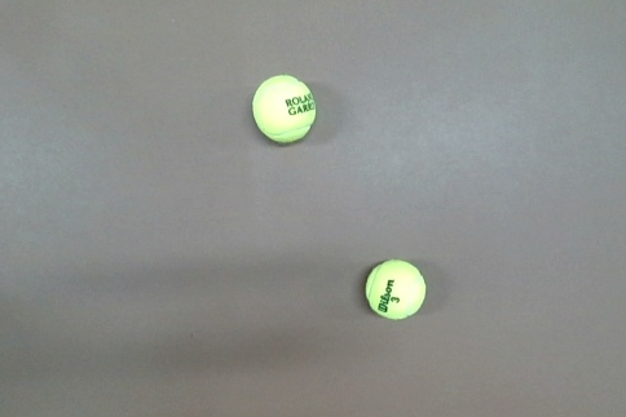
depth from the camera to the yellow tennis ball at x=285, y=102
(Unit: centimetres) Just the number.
52.0
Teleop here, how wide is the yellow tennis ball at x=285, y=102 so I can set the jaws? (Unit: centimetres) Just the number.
6.7
